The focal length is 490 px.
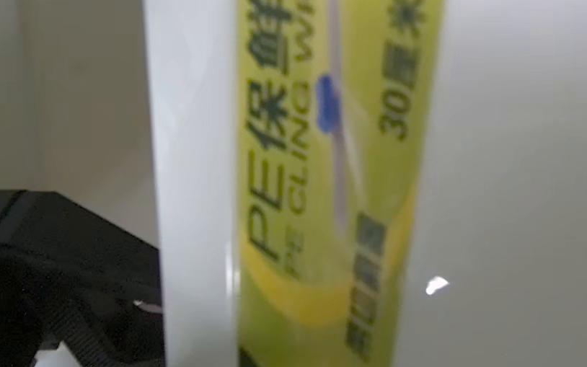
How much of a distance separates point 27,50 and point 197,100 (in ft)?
0.468

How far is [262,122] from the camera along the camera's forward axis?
0.225 ft

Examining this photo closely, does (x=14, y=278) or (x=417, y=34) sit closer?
(x=417, y=34)

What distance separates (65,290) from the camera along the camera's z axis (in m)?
0.151

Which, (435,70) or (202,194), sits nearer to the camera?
(435,70)

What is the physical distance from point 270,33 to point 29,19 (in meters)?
0.156

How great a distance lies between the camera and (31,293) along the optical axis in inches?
6.14

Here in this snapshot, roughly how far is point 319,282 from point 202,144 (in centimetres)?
2.7

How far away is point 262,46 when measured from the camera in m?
0.065

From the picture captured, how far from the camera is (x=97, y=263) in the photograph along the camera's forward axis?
5.70 inches

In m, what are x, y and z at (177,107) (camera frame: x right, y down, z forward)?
(-0.017, -0.011, 0.080)

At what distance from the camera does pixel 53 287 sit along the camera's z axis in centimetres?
15.1

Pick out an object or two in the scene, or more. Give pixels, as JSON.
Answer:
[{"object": "dispenser", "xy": [585, 109]}]

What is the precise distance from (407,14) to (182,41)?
0.037 metres

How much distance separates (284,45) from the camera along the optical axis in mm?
63

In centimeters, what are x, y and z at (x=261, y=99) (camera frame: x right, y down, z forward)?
(-0.4, -1.1, 6.8)

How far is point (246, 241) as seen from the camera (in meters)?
0.077
